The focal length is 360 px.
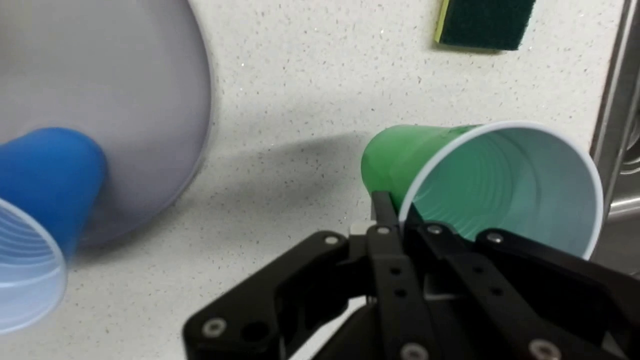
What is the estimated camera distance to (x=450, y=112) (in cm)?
32.6

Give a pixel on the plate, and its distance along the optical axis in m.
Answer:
(150, 75), 0.261 m

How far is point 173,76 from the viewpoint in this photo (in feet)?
0.863

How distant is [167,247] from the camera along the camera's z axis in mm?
325

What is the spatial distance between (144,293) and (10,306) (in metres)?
0.141

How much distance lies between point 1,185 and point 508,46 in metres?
0.342

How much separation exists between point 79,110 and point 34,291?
0.411 feet

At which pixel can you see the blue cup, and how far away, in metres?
(54,169), 0.212 metres

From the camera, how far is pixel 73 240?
202mm

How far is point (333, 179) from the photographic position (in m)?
0.330

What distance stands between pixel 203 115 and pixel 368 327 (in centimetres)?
22.9

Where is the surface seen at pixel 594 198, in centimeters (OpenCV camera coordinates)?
(11.4, 0.9, 15.4)

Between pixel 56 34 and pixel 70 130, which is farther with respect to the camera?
pixel 70 130

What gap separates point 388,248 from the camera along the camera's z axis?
0.368 ft

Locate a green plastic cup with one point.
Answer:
(395,155)

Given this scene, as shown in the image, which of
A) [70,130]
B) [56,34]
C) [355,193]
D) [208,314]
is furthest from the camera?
[355,193]

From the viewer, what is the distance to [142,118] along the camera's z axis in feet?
0.891

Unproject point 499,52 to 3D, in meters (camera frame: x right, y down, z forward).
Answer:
(0.151, -0.106, 0.313)

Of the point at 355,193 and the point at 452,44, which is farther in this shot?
the point at 355,193

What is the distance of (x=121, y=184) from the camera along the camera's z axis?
0.287 metres
